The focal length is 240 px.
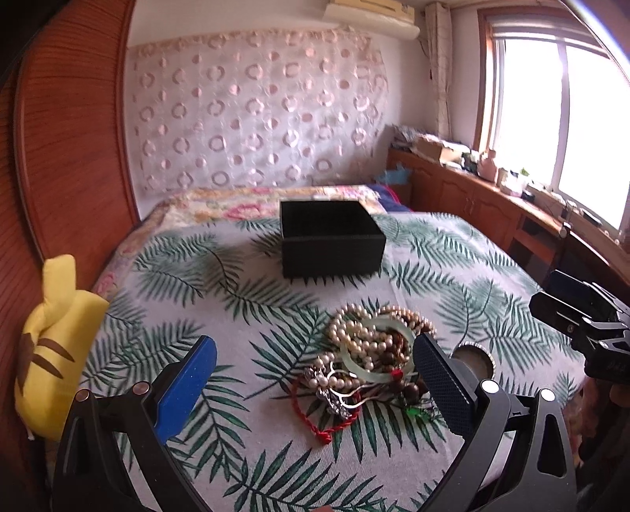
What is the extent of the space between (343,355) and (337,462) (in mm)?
92

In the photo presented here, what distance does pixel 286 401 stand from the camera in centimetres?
17.6

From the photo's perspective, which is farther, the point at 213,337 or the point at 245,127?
the point at 245,127

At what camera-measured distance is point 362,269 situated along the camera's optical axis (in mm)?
310

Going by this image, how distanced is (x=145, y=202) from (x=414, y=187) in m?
2.452

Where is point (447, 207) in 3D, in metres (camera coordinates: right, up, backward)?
(0.971, 0.445, -1.540)

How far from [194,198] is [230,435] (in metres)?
1.370

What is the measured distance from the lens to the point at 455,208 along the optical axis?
1.466m

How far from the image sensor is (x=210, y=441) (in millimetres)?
139

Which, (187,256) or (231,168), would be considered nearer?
(187,256)

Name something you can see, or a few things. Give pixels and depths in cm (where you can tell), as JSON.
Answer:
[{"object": "yellow plush toy", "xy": [51, 339]}, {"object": "open black box", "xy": [333, 240], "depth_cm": 27.9}, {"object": "palm-leaf spread", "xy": [221, 276], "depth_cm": 30.3}, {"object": "pale green bangle", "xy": [376, 349]}]

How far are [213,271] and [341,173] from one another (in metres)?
2.099

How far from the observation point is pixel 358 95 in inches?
68.65

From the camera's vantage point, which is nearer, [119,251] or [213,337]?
[213,337]

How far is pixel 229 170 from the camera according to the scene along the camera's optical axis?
1921 mm

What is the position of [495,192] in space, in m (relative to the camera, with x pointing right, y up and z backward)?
(1.083, 0.456, -1.097)

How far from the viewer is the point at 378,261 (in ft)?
1.009

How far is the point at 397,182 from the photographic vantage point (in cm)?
184.8
